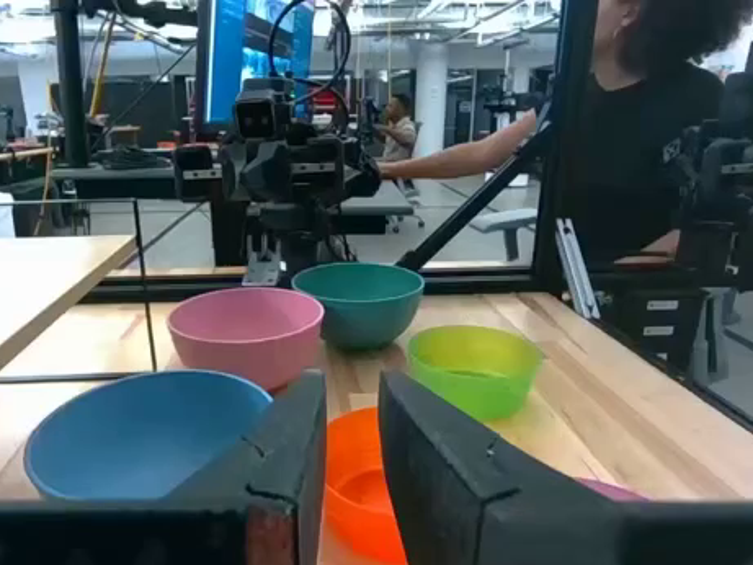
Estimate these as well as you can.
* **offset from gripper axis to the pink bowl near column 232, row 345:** 7.2 centimeters left, 13.2 centimeters down
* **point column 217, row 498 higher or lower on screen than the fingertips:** lower
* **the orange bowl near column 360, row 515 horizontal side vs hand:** right
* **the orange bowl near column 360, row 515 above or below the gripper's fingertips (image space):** below
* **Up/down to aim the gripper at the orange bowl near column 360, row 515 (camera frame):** down
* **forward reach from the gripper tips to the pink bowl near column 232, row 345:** 30.6 centimeters
